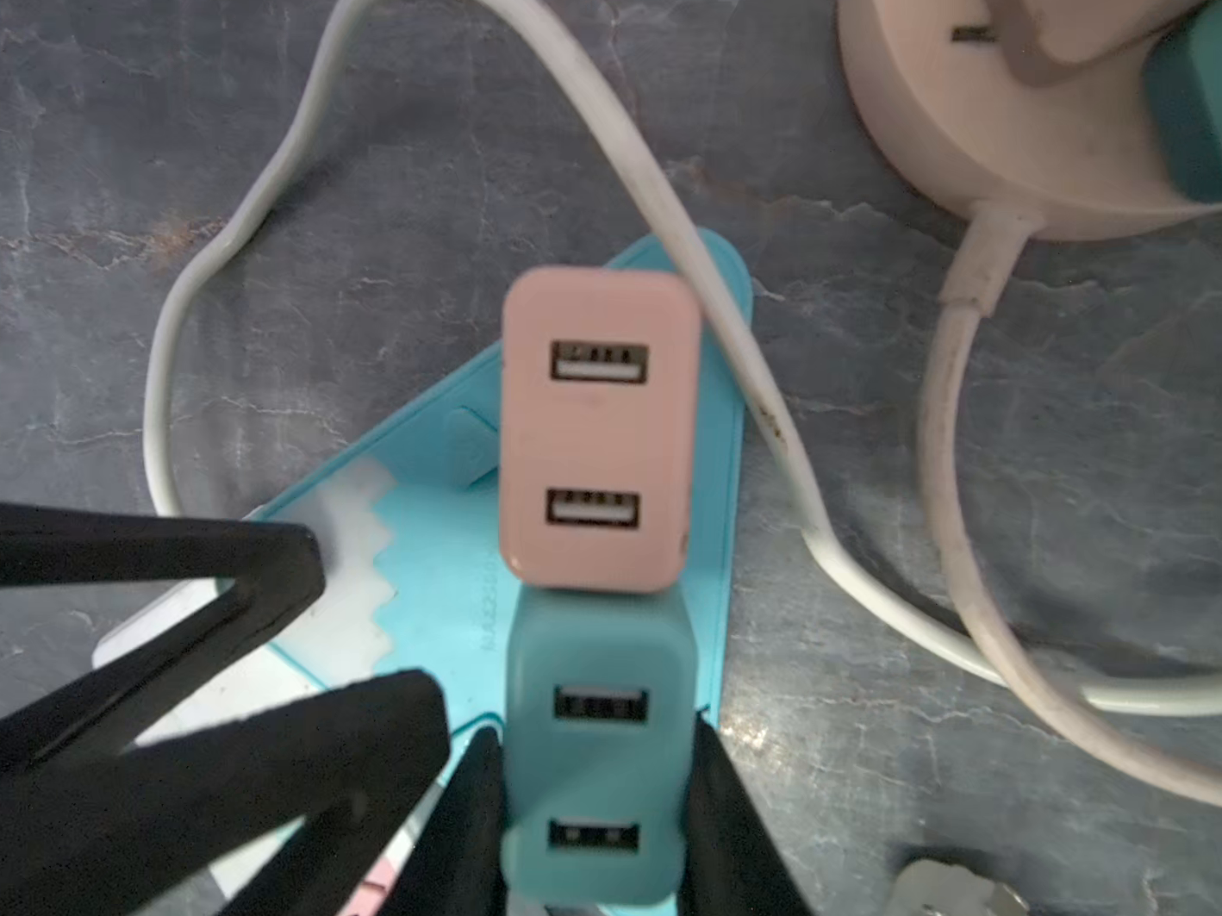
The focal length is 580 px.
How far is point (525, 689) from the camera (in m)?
0.077
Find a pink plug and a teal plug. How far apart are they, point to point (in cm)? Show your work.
Pink plug: pixel (599, 433), depth ≈ 7.6 cm
Teal plug: pixel (595, 640), depth ≈ 7.6 cm
Difference in the image plane ≈ 2.5 cm
Depth difference = 7.6 - 7.6 = 0.0 cm
Total distance = sqrt(difference in the image plane^2 + depth difference^2) = sqrt(2.5^2 + 0.0^2) = 2.5 cm
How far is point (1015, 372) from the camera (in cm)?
13.1
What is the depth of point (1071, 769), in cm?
14.1
